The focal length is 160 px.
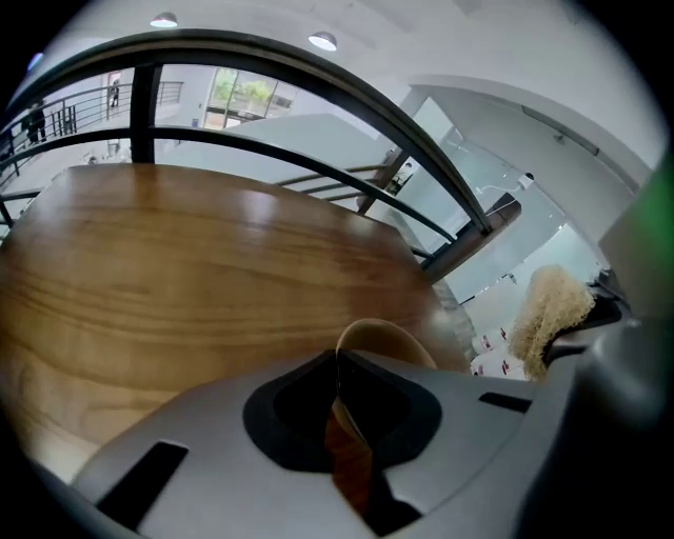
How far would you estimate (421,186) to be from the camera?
303.7 centimetres

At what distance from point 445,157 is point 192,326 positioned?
2.323ft

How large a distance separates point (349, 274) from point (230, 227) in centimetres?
19.3

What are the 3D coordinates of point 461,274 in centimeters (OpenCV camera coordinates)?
(229.1, 6.5, 242.9)

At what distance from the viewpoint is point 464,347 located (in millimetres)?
1700

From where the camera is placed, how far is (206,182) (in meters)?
0.22

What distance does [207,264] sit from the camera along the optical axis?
152 mm

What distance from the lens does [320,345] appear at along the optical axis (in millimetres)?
164

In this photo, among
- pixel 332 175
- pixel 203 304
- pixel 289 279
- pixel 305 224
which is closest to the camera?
pixel 203 304

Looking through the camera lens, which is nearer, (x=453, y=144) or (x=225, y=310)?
(x=225, y=310)

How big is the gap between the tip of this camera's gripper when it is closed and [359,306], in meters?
0.12

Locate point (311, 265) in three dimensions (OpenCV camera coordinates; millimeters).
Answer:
(-35, -7, 230)

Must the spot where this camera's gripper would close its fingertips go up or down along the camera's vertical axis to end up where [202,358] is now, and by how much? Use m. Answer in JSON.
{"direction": "down", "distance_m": 0.022}

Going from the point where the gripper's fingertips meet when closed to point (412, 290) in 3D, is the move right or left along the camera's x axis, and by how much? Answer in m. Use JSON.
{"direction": "right", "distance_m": 0.163}

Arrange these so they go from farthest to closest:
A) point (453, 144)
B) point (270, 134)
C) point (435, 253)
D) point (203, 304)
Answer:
1. point (453, 144)
2. point (270, 134)
3. point (435, 253)
4. point (203, 304)

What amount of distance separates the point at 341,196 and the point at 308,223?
191.0cm

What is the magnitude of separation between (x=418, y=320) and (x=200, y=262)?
13.91 inches

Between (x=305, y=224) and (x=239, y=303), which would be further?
(x=305, y=224)

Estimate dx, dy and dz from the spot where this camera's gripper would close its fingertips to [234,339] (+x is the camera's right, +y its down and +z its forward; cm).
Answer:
(-10.2, 1.1, 1.6)

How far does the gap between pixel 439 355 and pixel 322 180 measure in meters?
2.00

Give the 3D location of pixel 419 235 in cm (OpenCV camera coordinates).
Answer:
(185.1, -77.8, 319.7)

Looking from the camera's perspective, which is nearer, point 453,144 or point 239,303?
point 239,303

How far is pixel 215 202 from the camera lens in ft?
0.68

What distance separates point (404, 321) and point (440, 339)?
4.38 inches

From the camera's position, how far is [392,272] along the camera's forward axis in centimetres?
33.0

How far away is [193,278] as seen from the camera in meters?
0.14

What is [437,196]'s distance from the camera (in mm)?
2766
